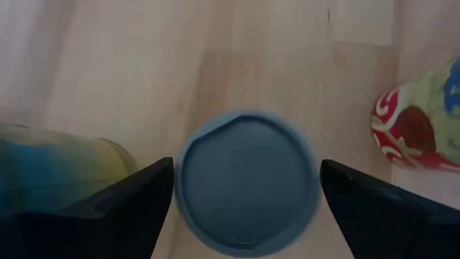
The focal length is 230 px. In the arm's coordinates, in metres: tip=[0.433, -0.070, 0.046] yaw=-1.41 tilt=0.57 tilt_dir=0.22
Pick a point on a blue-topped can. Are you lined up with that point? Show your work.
Blue-topped can: pixel (244, 194)
Where the gripper would land: (253, 172)
Error right in the image ≈ -0.004 m
Error up in the image ≈ -0.011 m
Image right, in the arm's axes = (cos(yaw), sin(yaw)) = (cos(-1.41), sin(-1.41)) = (0.160, -0.987)
Image up, in the arm's axes = (-sin(yaw), cos(yaw)) = (0.987, 0.160)
Move = error right × image right + error up × image up = -0.004 × (0.160, -0.987) + (-0.011) × (0.987, 0.160) = (-0.011, 0.002) m
Goal = tip + move = (0.433, -0.070) + (-0.011, 0.002) = (0.422, -0.068) m
Length of the move = √((-0.011)² + 0.002²) = 0.011 m
Lined up (within 0.02 m)? 0.011 < 0.02, so yes
